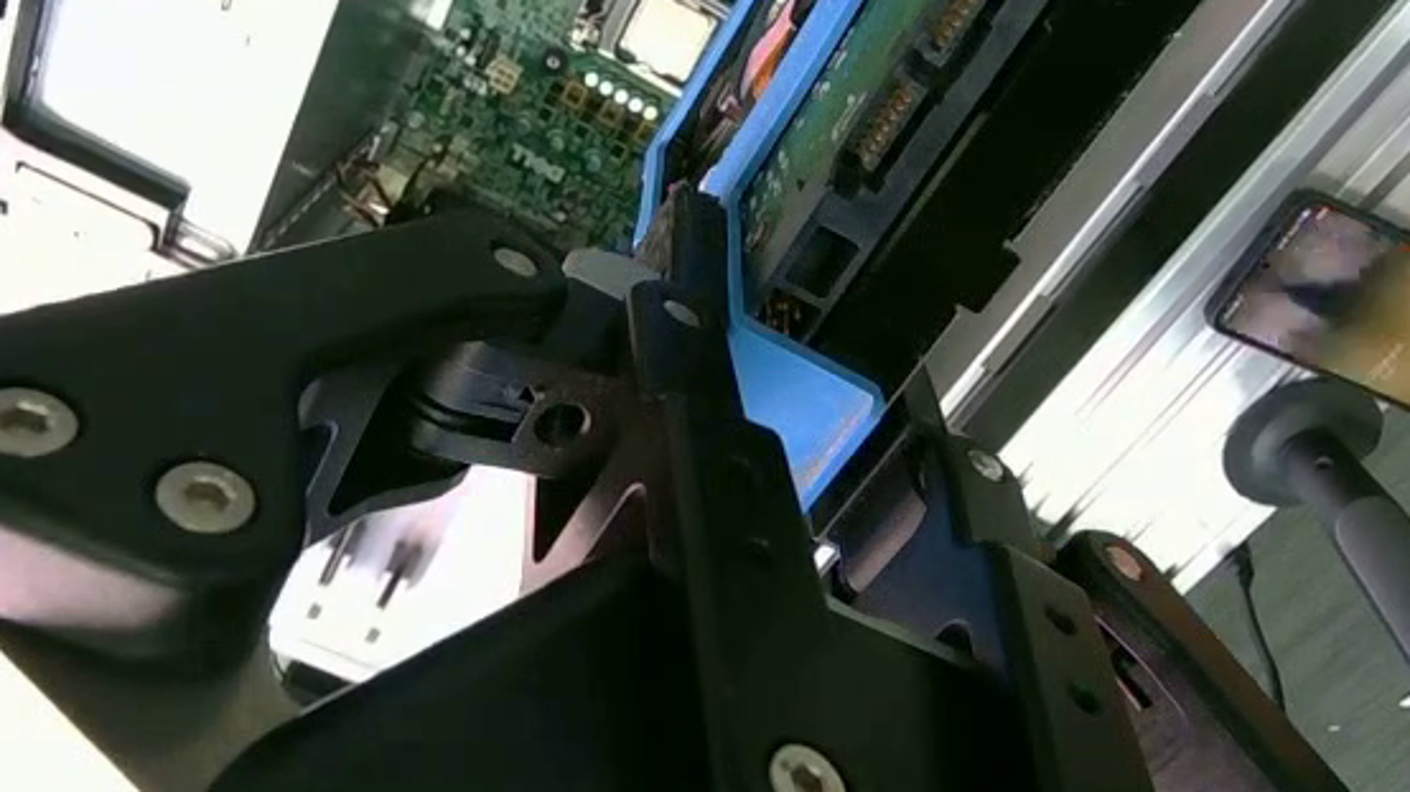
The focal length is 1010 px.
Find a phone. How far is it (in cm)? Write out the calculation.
Location: (1345, 296)
Edge pixels: (1344, 378), (1407, 235)
Span in pixels = √((1407 - 1344)² + (378 - 235)²) = 156 px
True span ≈ 7.7 cm
Distance from the camera = focal length × true span / span in pixels = 1010 × 7.7 / 156 = 49.9 cm
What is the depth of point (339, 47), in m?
0.33
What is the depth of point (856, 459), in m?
0.14
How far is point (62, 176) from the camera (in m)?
0.32
